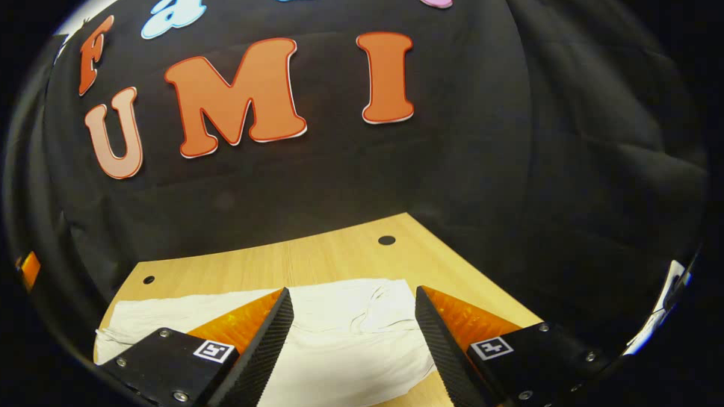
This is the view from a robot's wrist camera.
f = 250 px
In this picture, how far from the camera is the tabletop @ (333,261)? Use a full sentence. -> Measured from the camera, the tabletop @ (333,261) is 66.3 centimetres away.
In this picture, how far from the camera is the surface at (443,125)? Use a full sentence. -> Measured from the camera, the surface at (443,125) is 73.3 centimetres away.
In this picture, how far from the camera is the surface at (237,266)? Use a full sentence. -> Measured from the camera, the surface at (237,266) is 65.5 centimetres away.
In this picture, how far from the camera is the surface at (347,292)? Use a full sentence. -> Measured from the camera, the surface at (347,292) is 52.6 centimetres away.
